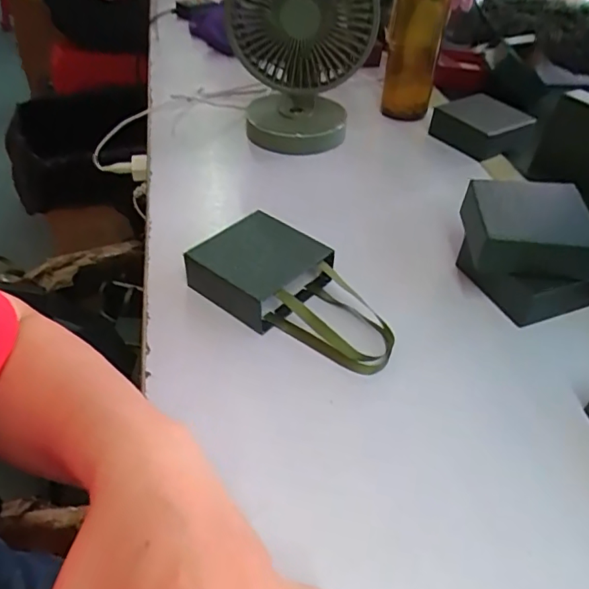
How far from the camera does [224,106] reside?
671mm

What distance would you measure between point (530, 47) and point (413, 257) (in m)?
0.56

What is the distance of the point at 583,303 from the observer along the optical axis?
0.46 meters

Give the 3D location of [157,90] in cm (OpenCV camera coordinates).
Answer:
(-18.3, -27.2, 70.7)

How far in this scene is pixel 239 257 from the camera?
1.433 feet

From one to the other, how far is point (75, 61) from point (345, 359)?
1297mm

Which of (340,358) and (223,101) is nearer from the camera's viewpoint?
(340,358)

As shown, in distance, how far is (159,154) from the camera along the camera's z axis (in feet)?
2.07

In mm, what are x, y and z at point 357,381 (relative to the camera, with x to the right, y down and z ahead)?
(69, 95, 579)

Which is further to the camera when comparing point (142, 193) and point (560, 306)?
point (142, 193)

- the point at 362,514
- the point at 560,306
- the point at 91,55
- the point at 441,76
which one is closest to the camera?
the point at 560,306

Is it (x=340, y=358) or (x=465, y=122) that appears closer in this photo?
(x=340, y=358)

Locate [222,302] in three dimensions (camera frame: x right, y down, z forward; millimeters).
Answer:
(-58, 7, 427)

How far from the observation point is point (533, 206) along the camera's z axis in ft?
1.46

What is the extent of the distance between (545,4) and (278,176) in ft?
1.72

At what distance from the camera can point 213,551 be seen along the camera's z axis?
0.20 metres

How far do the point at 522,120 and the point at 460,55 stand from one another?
24.5 centimetres

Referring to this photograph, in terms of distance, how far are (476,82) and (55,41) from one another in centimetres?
112.1

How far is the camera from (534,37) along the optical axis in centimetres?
82.8

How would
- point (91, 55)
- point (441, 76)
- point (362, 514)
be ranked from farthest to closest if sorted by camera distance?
point (91, 55) → point (441, 76) → point (362, 514)

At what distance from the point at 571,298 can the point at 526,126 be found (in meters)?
0.31

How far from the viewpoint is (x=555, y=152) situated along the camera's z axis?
2.206 feet

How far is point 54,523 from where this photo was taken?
1.877 feet
